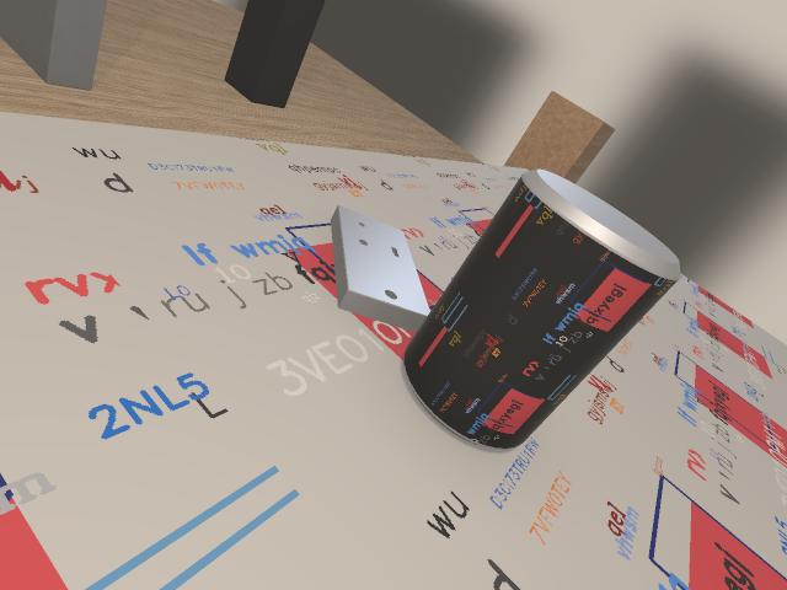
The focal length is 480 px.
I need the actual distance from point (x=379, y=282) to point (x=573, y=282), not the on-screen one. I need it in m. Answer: 0.121
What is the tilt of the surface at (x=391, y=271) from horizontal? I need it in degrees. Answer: 0
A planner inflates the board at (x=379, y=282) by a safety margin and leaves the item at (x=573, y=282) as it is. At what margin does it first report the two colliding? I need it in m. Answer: 0.005
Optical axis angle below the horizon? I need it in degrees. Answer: 28
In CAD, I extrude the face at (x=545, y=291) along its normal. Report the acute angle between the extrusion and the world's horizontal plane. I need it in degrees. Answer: 0
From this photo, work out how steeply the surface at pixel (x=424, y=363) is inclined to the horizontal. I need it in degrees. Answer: 90
